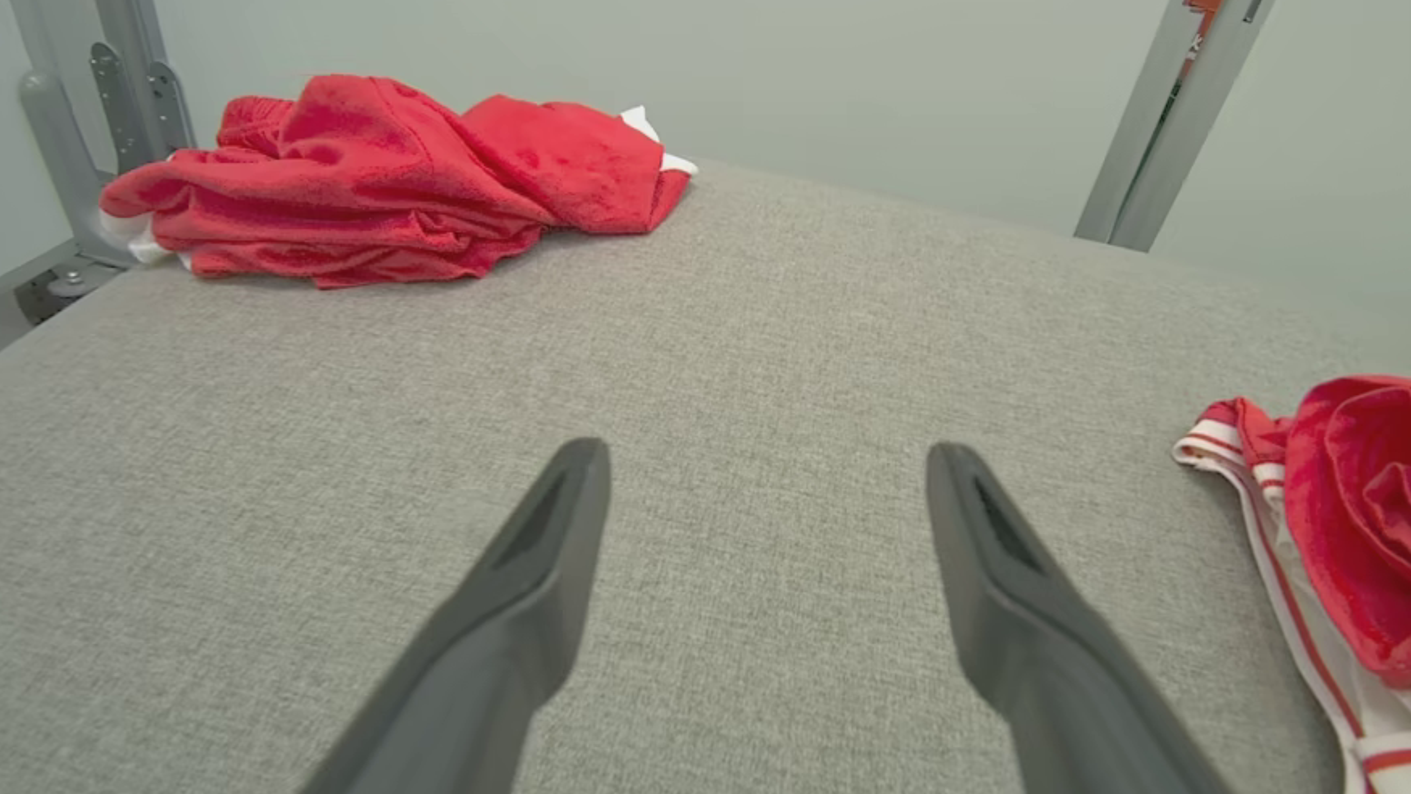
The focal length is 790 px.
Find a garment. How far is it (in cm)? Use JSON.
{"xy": [360, 186], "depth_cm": 27.6}
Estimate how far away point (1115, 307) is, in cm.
37.0
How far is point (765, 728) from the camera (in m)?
0.188
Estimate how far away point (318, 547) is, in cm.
21.0
